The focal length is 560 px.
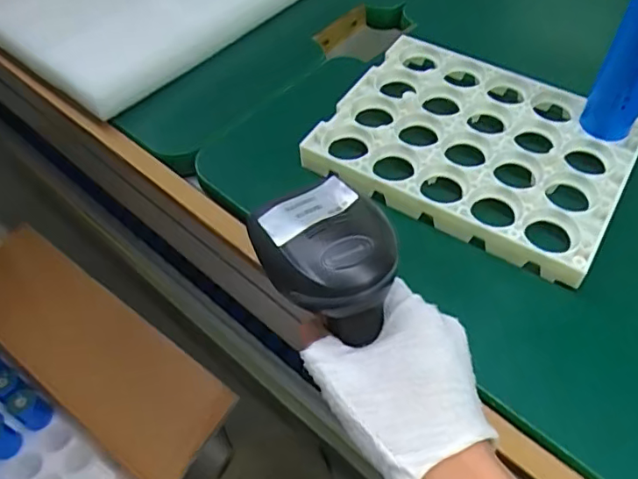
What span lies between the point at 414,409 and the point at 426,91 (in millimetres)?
335

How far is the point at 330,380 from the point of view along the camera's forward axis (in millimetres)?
282

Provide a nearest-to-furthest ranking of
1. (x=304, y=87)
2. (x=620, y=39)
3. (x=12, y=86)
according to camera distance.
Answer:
(x=620, y=39), (x=304, y=87), (x=12, y=86)

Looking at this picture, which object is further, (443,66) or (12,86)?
(12,86)

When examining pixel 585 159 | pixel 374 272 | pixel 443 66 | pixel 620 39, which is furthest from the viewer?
pixel 443 66

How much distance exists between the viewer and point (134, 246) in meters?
1.166

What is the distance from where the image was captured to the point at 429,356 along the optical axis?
27.4 cm

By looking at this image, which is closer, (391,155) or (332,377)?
(332,377)

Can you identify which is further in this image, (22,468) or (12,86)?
(22,468)

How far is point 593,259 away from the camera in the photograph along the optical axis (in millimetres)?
387

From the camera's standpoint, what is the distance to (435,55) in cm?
59.6

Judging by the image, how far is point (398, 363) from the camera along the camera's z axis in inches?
10.89

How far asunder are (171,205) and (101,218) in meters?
0.780

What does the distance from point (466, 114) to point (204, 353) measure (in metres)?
0.659

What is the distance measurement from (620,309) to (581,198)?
107 millimetres

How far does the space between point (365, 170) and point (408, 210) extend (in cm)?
5.3

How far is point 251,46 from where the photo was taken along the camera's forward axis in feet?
2.615

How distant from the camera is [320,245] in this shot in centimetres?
27.9

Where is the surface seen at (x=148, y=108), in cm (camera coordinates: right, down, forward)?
(-19.5, -15.0, 65.0)

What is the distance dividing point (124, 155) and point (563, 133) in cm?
41.3

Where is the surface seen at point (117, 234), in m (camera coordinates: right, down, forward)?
(-0.427, -0.010, 1.208)

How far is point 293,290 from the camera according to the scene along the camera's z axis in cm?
27.7

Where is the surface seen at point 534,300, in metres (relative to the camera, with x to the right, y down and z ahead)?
(0.161, 0.046, 0.409)
